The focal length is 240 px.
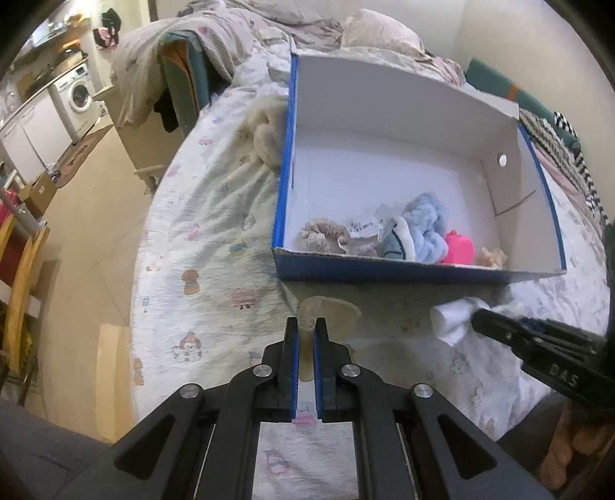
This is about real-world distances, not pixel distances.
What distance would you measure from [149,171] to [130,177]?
325 mm

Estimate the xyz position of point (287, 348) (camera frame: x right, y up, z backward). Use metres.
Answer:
(-0.007, -0.035, -0.093)

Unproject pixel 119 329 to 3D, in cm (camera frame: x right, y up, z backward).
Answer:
(-53.9, -19.5, -51.1)

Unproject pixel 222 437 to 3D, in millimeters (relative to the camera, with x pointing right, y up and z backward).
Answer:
(-21, -45, -45)

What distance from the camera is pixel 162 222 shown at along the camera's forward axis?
0.273m

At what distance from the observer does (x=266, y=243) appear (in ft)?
0.848

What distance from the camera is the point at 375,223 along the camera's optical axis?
24.0 cm

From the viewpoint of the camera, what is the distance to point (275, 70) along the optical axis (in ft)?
1.527

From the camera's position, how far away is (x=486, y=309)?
14.2cm

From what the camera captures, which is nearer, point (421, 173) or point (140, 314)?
point (140, 314)

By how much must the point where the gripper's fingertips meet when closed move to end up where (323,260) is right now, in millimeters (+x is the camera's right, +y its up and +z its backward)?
(12, 36, -18)

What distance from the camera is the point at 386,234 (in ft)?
0.754

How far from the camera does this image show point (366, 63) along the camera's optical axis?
0.618ft

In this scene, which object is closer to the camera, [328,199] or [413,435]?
[413,435]

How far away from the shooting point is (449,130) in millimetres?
266

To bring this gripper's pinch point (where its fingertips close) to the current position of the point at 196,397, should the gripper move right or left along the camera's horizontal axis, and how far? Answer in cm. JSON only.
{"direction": "left", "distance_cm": 3.4}

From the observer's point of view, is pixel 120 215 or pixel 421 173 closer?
pixel 421 173

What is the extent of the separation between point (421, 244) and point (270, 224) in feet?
0.564

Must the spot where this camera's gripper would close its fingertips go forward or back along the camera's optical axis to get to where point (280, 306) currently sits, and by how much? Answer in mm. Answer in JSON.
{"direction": "forward", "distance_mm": 97}

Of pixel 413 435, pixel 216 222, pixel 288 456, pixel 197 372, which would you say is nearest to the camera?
pixel 413 435

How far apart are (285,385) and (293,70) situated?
25.5cm

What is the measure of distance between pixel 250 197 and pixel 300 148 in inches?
3.77

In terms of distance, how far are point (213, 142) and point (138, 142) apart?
0.673 m

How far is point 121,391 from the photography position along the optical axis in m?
0.430

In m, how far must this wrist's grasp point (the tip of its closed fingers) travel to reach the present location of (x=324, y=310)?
0.014

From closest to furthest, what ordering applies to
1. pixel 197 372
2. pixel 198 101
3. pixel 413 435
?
pixel 413 435 < pixel 197 372 < pixel 198 101

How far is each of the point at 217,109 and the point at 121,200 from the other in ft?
3.126
